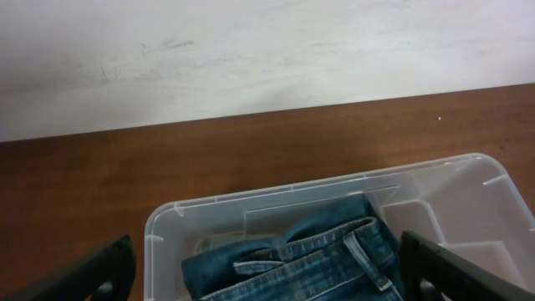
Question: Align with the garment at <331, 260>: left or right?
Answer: right

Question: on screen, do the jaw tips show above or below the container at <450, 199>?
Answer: Below.

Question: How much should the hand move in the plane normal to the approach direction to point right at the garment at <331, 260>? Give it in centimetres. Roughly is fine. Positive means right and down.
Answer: (+7, +15)

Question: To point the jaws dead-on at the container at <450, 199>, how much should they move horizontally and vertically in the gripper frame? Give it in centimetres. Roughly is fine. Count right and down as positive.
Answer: (+25, +15)

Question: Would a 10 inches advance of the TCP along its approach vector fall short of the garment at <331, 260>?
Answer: Nope.

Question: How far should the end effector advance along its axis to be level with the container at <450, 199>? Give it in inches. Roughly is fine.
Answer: 9

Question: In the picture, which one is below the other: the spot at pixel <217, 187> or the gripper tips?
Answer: The gripper tips.

